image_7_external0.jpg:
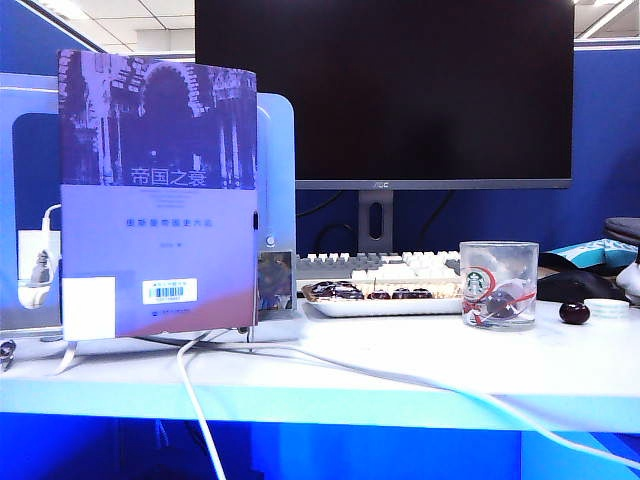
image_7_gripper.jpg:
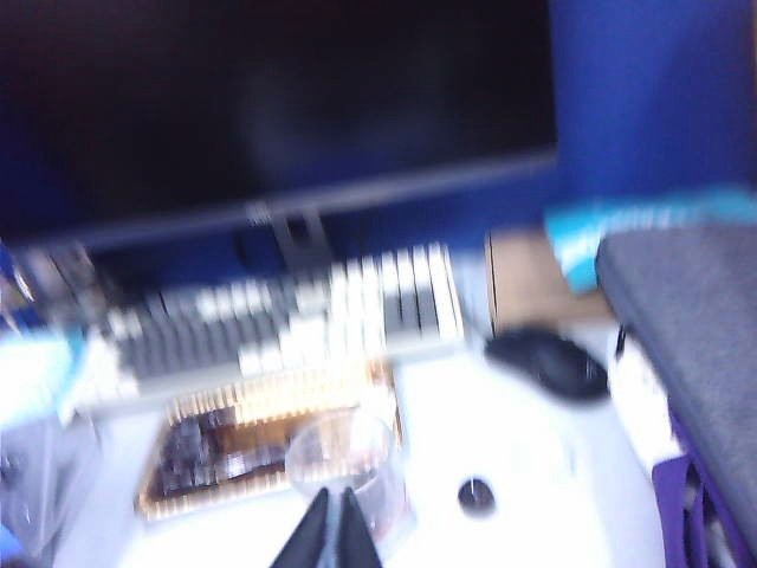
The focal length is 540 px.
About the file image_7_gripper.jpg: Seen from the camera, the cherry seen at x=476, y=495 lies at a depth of 16.8in.
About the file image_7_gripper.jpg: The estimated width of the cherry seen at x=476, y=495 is 1.1in.
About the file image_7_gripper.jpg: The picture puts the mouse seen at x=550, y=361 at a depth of 19.4in.
